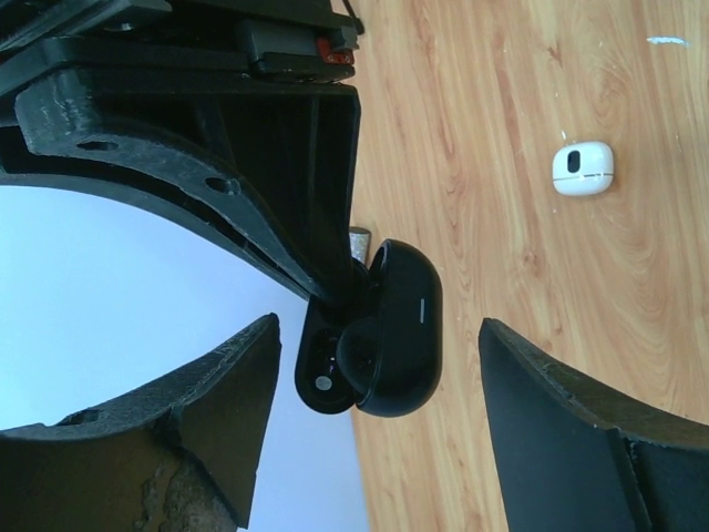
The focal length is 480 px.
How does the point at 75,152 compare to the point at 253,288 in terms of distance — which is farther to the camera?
the point at 253,288

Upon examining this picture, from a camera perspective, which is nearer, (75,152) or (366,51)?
(75,152)

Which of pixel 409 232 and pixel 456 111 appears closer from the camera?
pixel 456 111

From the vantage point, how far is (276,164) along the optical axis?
0.153m

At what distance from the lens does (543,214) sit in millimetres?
457

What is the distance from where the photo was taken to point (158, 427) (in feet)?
0.231

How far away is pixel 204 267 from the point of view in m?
0.742

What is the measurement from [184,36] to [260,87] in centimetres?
2.1

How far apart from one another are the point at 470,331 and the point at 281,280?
414 millimetres

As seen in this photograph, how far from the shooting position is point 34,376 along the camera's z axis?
2.028ft

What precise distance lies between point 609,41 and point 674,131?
0.097m

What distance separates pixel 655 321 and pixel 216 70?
15.45 inches

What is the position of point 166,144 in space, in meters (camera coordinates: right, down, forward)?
(-0.041, -0.026, 0.107)

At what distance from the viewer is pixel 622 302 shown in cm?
39.8

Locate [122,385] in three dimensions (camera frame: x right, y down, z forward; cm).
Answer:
(-31.3, 16.1, 66.4)

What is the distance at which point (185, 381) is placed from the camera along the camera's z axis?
3.67 inches

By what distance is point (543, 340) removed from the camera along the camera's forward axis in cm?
47.1

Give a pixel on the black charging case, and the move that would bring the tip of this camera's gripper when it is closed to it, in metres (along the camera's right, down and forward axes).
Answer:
(393,333), offset (0.005, 0.003, 0.006)
